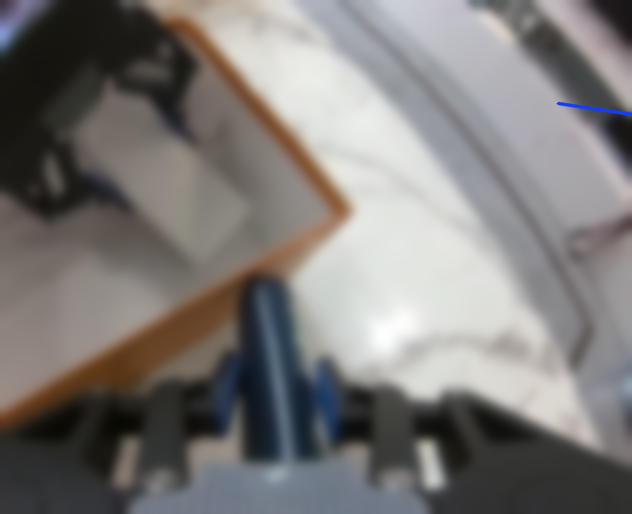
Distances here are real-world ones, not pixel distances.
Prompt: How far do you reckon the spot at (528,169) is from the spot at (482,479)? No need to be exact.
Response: 165 centimetres

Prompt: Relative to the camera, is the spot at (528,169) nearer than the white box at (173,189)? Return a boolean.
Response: false

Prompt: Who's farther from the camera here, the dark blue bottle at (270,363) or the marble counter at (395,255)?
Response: the marble counter

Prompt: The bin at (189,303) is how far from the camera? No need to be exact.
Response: 17 centimetres

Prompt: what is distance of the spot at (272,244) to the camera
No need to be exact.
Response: 32 centimetres

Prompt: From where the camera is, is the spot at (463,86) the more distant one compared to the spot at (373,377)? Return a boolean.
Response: true

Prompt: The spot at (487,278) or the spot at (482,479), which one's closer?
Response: the spot at (482,479)

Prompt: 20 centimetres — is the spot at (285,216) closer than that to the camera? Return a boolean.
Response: false

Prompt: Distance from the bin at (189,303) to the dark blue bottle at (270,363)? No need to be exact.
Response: 6 centimetres

